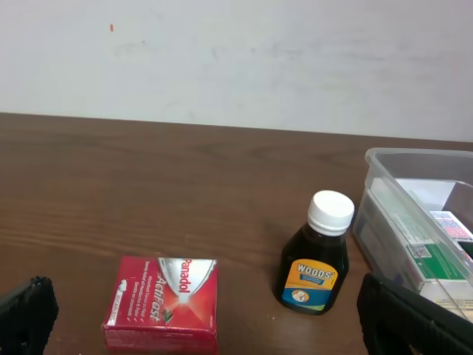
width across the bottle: 4.8 cm
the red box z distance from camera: 24.8 cm
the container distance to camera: 33.5 cm
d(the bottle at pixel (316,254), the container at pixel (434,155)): 20.1 cm
